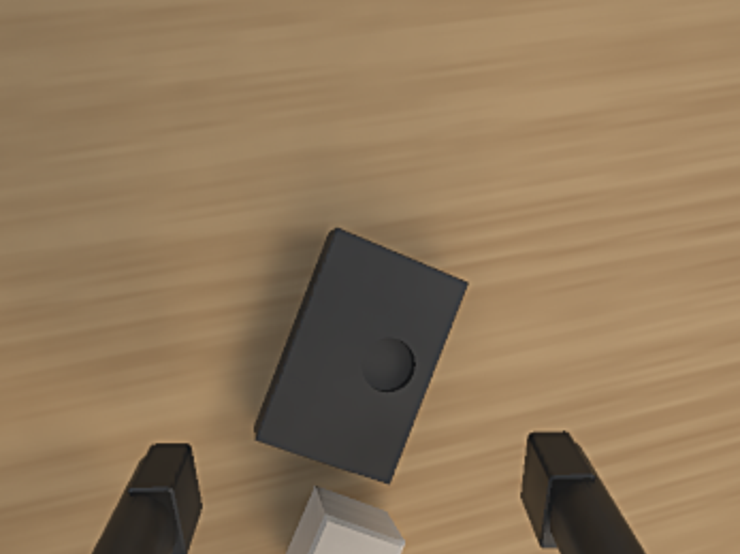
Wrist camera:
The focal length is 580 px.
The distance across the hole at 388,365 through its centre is 0.015 m.
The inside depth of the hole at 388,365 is 0.004 m.
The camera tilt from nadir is 12°.
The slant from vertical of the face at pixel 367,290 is 90°.
